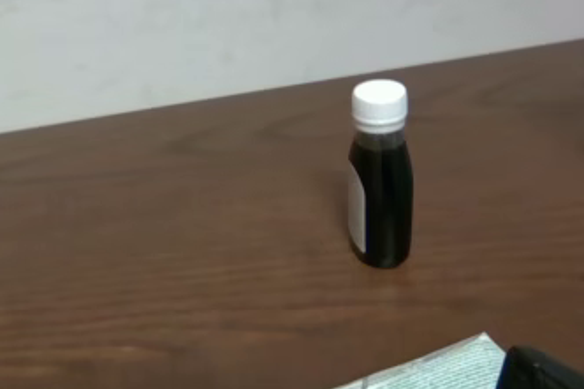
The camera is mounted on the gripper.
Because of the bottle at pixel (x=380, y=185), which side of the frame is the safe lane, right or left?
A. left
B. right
A

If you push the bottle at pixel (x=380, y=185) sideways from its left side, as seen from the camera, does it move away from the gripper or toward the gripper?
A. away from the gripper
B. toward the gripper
A

